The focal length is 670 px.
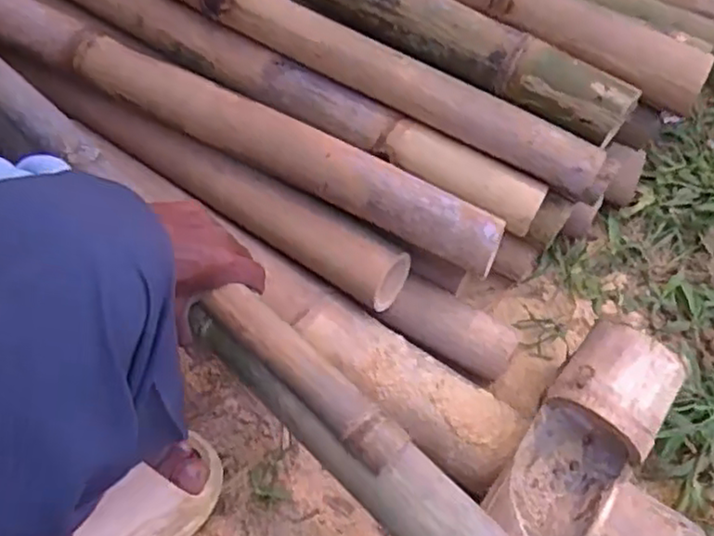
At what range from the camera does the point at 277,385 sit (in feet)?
1.688

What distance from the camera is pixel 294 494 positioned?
0.670 meters

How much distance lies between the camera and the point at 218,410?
715 mm

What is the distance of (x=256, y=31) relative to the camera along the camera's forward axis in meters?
0.668

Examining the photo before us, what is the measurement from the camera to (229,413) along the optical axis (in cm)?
71.1

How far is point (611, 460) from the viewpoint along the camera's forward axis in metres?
0.573

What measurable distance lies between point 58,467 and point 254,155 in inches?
15.60

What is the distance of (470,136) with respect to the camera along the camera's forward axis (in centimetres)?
63.3

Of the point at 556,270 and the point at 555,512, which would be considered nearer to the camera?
the point at 555,512

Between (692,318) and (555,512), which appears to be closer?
(555,512)

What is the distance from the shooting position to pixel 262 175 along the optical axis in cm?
67.9

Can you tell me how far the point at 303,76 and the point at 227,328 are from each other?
0.951 feet

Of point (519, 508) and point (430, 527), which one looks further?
point (519, 508)

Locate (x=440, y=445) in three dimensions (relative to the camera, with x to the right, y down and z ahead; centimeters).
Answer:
(7.7, 16.2, 62.1)

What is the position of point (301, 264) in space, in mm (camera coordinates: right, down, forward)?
(-56, -4, 688)

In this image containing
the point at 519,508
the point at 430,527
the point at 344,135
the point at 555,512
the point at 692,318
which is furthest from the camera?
the point at 692,318

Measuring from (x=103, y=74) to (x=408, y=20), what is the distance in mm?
317

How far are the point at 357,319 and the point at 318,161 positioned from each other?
16.0 centimetres

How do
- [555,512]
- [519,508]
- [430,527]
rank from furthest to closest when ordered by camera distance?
[555,512] > [519,508] > [430,527]

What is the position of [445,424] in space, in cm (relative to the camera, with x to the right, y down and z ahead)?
(8.1, 14.3, 62.1)

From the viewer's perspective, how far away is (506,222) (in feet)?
2.040

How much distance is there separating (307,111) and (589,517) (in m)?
0.447

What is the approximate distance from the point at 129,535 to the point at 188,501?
0.189 feet
